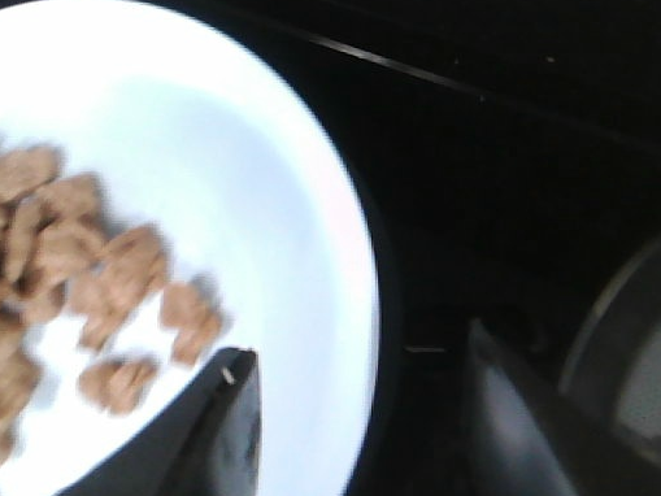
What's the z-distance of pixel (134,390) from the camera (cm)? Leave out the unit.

18.6

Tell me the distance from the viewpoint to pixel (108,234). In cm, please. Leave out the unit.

19.9

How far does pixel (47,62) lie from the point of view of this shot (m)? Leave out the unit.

0.205

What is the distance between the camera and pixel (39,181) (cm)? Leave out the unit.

19.7

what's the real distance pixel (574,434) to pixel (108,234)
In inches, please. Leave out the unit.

6.1

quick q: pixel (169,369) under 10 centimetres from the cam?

no

